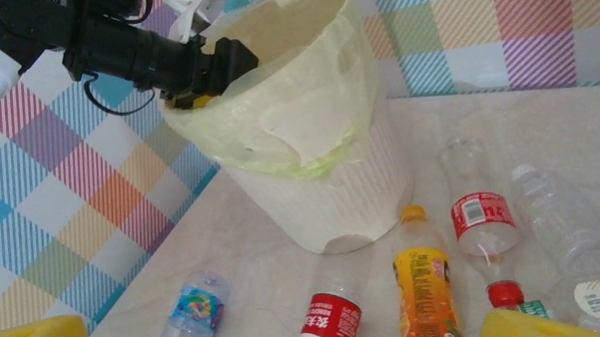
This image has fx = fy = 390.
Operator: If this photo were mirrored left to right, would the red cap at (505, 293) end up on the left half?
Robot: Yes.
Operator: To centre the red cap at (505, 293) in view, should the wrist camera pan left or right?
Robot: Right.
